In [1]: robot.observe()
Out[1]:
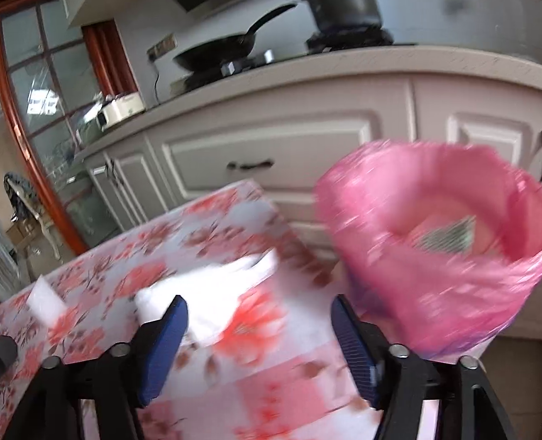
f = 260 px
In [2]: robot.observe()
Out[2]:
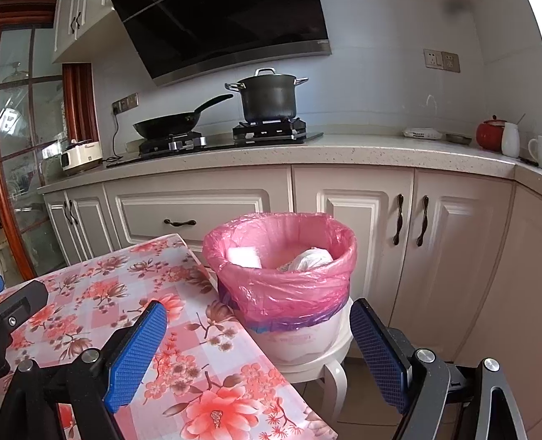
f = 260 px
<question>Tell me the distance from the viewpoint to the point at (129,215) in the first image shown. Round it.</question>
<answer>Maybe 116 centimeters.</answer>
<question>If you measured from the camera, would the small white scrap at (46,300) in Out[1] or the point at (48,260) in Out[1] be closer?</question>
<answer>It's the small white scrap at (46,300) in Out[1].</answer>
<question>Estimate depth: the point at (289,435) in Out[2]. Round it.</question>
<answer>The depth is 18 centimeters.</answer>
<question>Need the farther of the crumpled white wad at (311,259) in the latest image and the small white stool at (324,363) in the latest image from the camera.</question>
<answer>I think the small white stool.</answer>
